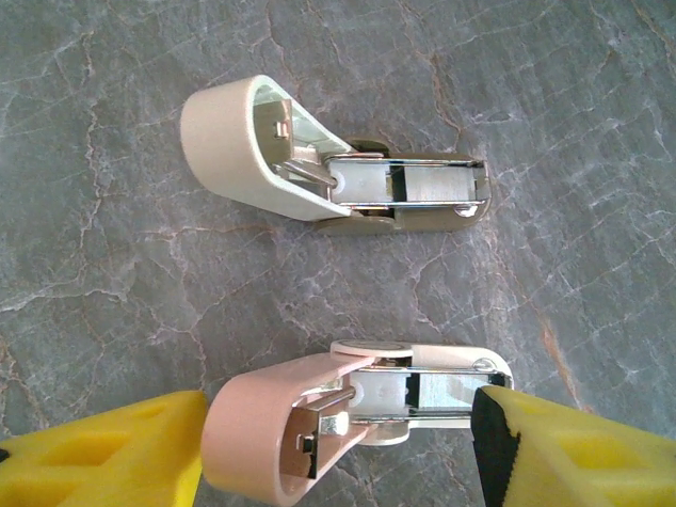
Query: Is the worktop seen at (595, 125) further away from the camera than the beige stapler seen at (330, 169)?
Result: yep
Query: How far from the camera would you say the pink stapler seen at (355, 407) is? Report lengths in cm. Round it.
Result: approx. 12 cm
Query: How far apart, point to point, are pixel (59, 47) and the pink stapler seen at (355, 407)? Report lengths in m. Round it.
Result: approx. 0.15 m
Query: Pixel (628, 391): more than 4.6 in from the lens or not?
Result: yep
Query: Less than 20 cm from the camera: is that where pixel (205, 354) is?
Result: yep
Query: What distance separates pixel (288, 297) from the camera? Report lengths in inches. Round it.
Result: approx. 6 in
